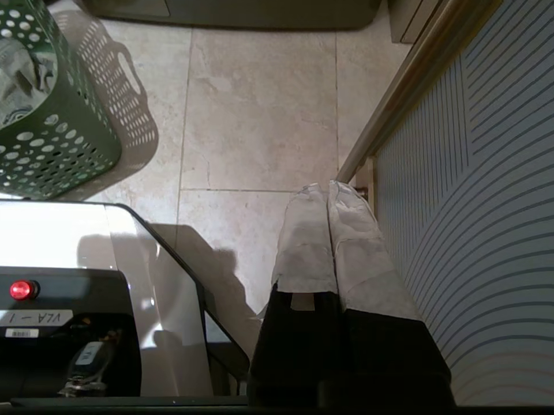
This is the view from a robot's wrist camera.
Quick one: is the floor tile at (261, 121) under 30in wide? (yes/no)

yes

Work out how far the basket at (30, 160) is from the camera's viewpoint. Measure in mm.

I'd say 554mm.

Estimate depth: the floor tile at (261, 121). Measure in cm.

80.2cm, roughly.

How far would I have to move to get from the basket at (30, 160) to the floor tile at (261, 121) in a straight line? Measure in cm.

Just about 42.6cm.

